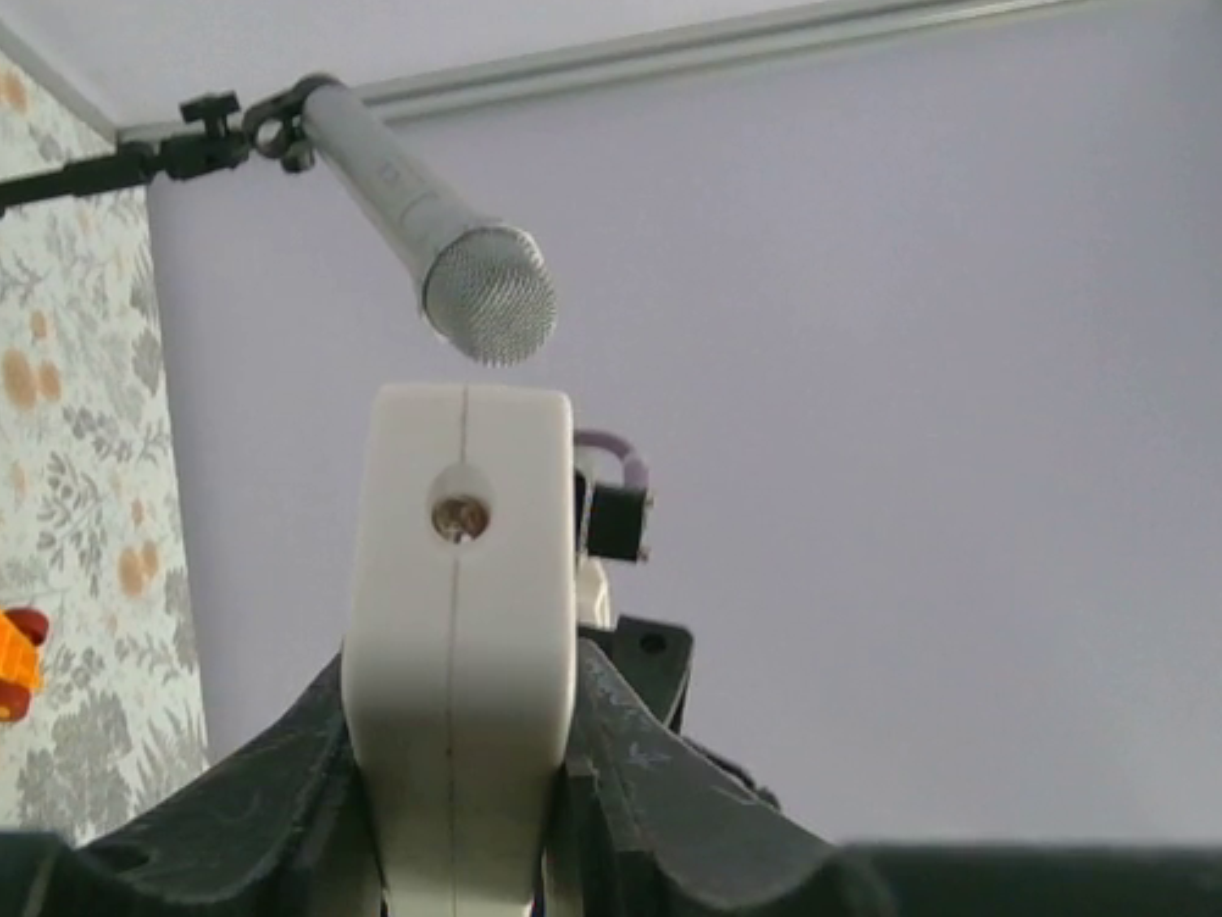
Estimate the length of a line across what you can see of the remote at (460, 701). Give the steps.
True size ≈ 2.0 cm
Endpoints: (342, 687), (572, 715)
Apparent size = √((572 - 342)² + (715 - 687)²) = 232 px
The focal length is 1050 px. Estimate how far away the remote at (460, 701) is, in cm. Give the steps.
Depth = focal length × true size / apparent size = 1050 × 2.0 / 232 = 9.1 cm
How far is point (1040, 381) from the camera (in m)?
0.860
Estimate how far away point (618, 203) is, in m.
0.909
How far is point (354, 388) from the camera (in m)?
0.928
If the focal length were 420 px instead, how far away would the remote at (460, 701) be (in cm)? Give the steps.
Depth = focal length × true size / apparent size = 420 × 2.0 / 232 = 3.6 cm
